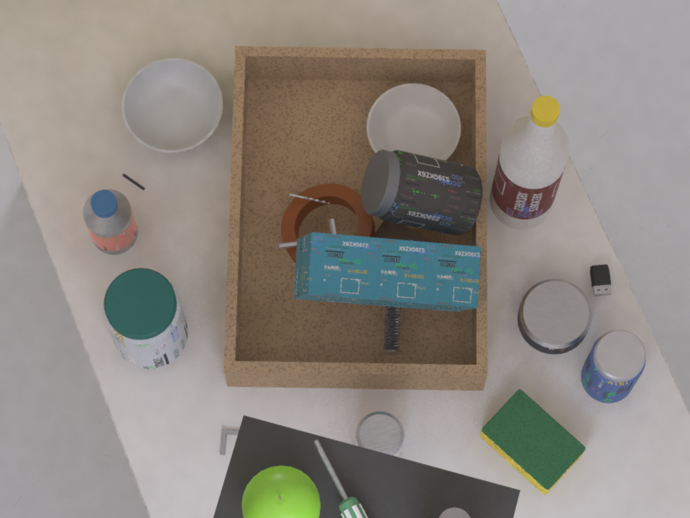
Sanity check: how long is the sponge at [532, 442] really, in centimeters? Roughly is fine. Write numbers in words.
ten centimetres
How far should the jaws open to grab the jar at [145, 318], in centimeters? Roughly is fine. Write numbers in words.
eight centimetres
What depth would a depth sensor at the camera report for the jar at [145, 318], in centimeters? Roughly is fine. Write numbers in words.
two hundred seventeen centimetres
